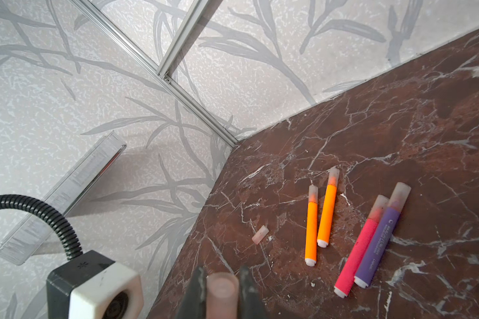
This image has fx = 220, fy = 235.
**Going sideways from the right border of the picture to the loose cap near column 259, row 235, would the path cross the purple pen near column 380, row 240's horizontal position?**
Yes.

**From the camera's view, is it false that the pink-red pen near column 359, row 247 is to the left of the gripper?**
Yes.

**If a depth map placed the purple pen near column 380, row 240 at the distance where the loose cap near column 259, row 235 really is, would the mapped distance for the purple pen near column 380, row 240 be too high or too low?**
Too high.

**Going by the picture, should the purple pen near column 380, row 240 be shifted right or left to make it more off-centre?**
Right.

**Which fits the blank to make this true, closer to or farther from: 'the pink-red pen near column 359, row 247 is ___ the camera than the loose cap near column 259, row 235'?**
Closer to.

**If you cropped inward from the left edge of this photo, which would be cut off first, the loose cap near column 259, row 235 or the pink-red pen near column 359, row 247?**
The loose cap.

